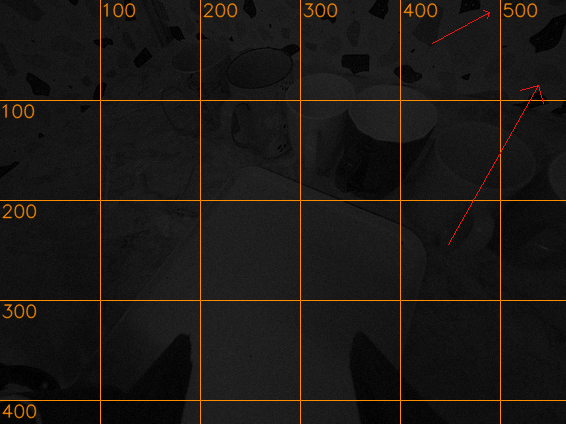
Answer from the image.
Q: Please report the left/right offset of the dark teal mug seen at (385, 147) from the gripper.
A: 114 millimeters right
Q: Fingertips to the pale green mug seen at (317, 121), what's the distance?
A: ~230 millimeters
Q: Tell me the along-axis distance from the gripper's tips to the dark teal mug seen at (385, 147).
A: ~169 millimeters
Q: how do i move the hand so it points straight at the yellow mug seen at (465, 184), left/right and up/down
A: 173 millimeters right / 12 millimeters up
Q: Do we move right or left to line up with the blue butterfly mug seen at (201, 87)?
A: Left
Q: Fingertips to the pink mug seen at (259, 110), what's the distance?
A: ~270 millimeters
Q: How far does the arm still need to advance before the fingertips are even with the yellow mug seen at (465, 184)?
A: ~132 millimeters
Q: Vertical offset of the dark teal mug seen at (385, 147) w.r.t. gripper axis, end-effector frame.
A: 34 millimeters up
